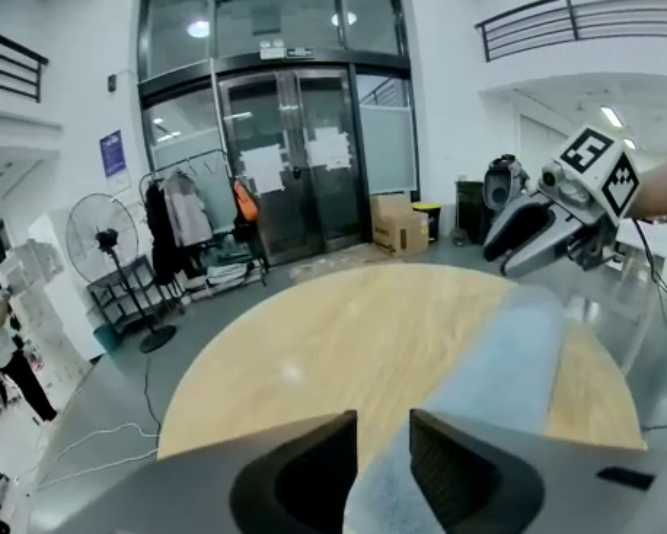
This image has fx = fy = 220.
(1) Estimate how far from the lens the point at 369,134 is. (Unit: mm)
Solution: 2897
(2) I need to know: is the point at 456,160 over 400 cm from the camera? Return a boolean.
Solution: False
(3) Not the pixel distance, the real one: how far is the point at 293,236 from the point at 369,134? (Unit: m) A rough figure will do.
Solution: 1.76
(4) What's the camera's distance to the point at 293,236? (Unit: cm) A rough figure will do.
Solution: 302
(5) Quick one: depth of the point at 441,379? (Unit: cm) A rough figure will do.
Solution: 20
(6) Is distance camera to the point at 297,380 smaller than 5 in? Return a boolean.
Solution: False
